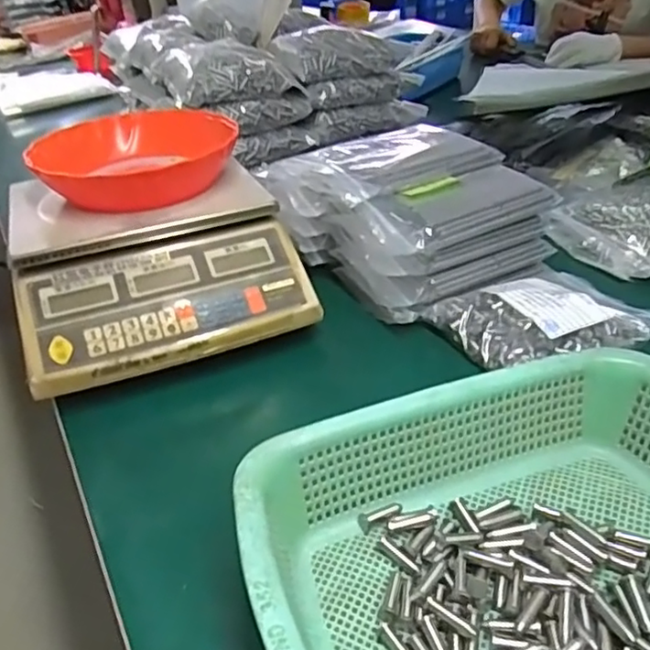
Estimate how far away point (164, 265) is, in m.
0.59
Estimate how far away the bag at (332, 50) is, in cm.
96.9
